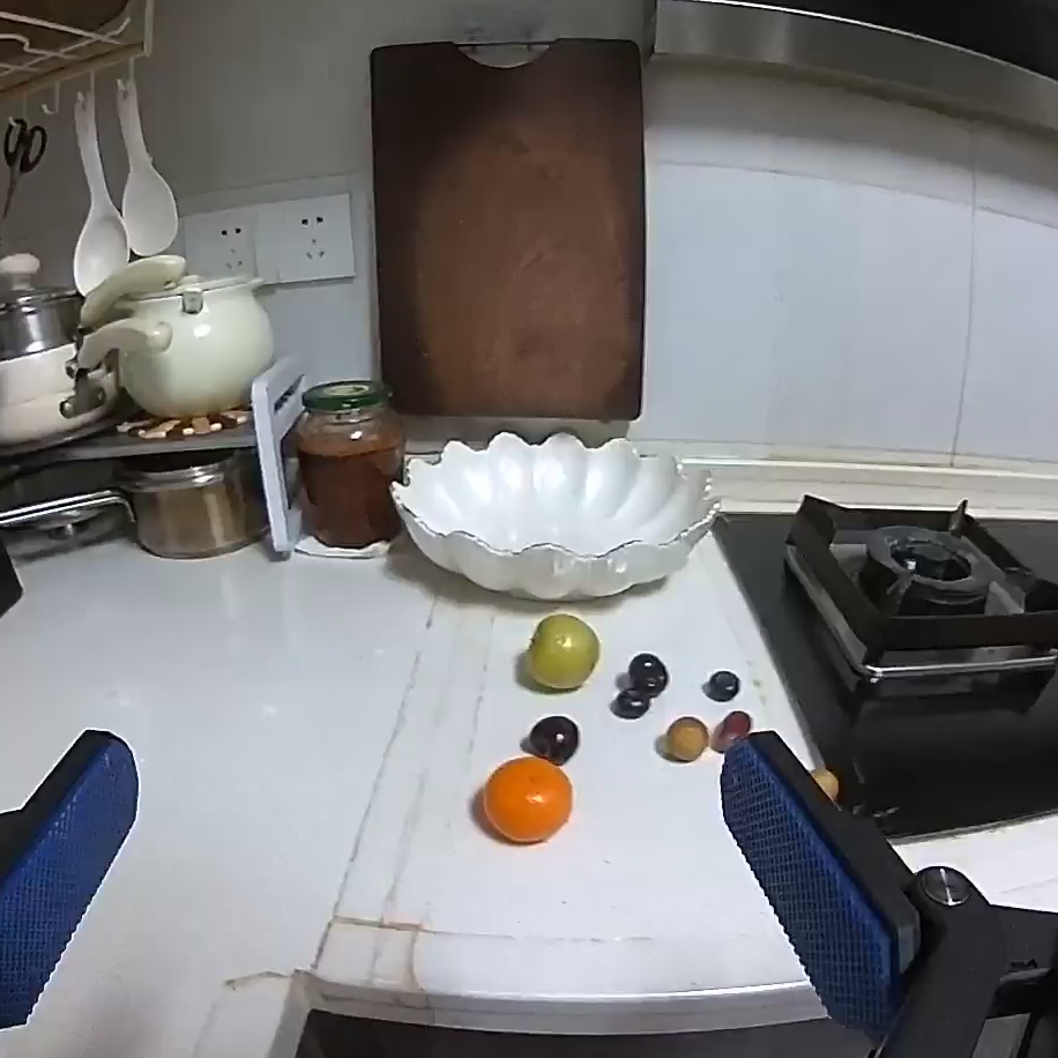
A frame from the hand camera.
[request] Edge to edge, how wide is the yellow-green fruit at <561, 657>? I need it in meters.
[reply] 0.045 meters
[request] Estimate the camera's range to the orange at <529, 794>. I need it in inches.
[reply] 13.0 inches
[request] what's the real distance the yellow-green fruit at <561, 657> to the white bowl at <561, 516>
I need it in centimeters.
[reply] 28.5 centimeters
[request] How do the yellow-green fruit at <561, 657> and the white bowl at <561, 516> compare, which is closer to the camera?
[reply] the yellow-green fruit
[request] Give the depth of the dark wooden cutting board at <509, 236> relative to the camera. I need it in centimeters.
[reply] 64.8 centimeters
